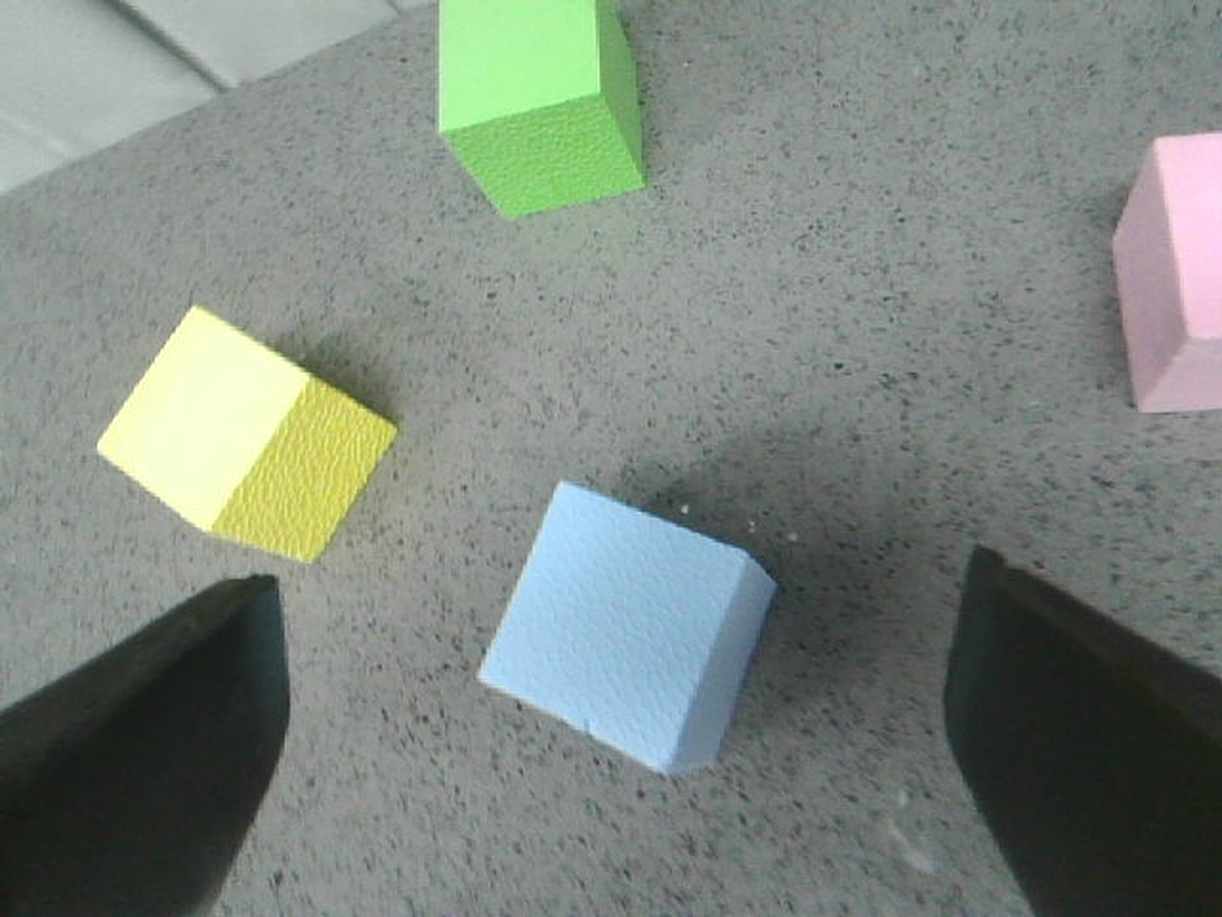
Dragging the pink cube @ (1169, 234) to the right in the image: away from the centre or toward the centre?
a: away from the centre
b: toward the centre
a
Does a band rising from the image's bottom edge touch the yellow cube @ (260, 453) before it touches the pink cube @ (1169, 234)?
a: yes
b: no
a
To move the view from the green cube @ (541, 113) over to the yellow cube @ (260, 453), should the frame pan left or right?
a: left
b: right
a
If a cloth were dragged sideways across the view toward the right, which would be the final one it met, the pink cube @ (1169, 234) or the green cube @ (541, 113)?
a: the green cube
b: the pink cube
b
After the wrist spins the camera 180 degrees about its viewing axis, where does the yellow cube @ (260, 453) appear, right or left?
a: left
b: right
b
